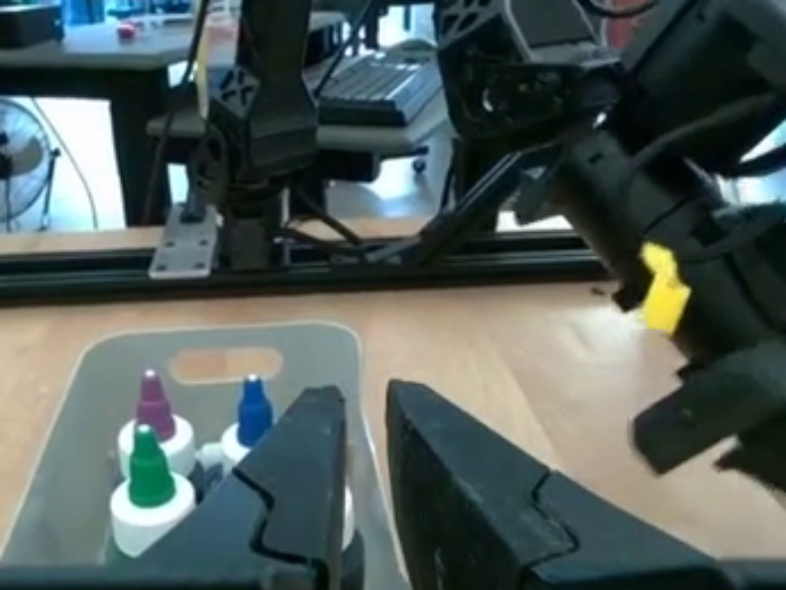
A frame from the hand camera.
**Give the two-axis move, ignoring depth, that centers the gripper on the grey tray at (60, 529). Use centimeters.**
10.0 cm to the left / 13.6 cm down.

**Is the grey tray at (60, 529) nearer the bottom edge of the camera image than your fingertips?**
Yes.

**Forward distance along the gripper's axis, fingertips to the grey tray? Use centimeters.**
13.7 cm.

